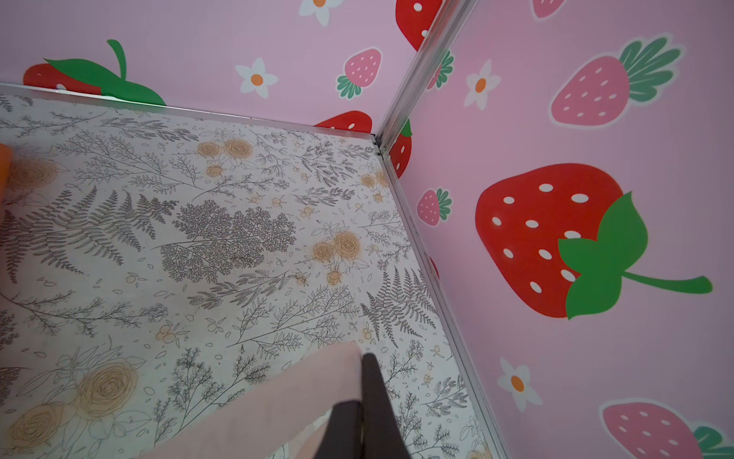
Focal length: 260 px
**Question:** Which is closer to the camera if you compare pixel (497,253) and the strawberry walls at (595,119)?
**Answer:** Should be the strawberry walls at (595,119).

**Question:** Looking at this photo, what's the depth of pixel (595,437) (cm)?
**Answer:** Close to 27.8 cm.

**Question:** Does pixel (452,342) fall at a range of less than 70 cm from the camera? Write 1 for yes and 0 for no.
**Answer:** 1

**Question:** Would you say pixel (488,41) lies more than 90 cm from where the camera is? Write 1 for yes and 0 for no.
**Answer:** 0

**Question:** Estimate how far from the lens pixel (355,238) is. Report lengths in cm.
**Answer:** Approximately 40.4 cm.

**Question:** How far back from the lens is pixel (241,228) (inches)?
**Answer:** Somewhere near 13.4 in.

